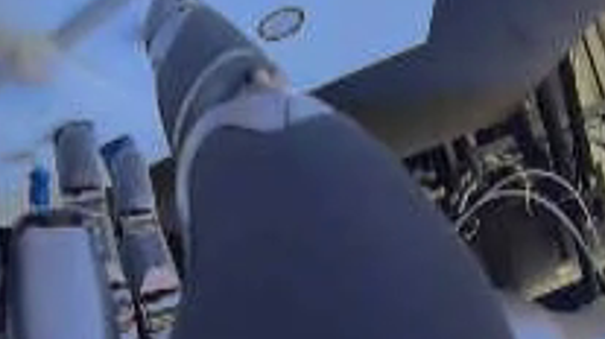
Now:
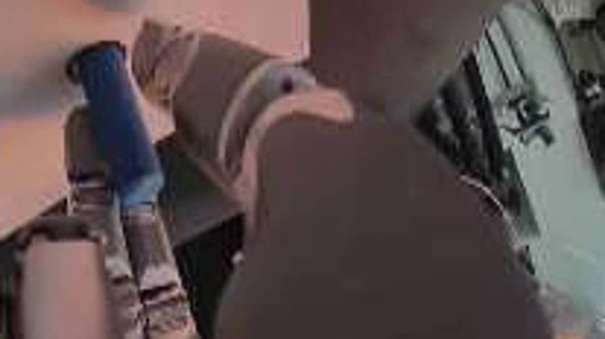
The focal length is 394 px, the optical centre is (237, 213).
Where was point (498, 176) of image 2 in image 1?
[584, 182]
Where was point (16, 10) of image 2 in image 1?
out of view
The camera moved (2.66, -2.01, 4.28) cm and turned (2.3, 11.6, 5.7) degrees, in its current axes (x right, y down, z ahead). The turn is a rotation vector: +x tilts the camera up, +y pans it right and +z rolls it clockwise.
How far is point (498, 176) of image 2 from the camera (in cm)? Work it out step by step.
Match in image 1: (584, 182)
Lens distortion: too large to triangulate
Depth by eye ~ 50.6 cm
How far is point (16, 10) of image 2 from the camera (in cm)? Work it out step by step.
Match in image 1: out of view, so can't triangulate
Depth by eye ~ 9.3 cm
